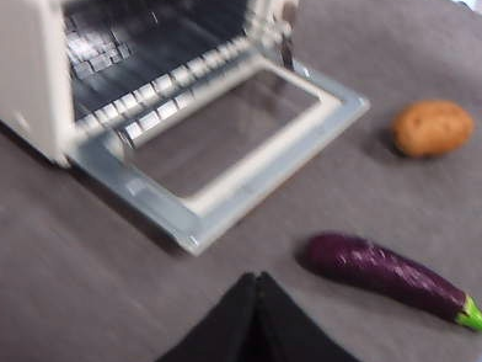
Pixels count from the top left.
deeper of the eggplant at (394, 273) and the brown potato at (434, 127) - the brown potato
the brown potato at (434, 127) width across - 6.3 cm
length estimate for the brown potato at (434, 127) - 9.1 cm
